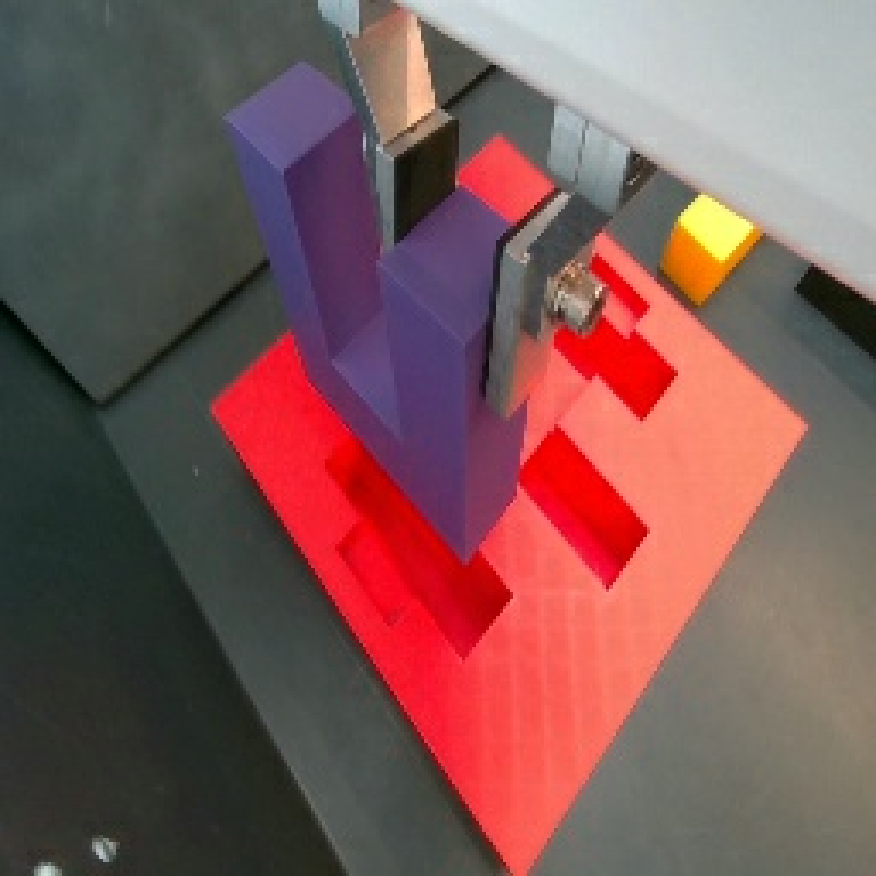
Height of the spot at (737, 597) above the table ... 0.0 centimeters
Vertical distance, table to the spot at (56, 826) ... 12.4 centimeters
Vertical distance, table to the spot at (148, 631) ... 4.5 centimeters
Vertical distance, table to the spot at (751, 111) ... 26.4 centimeters
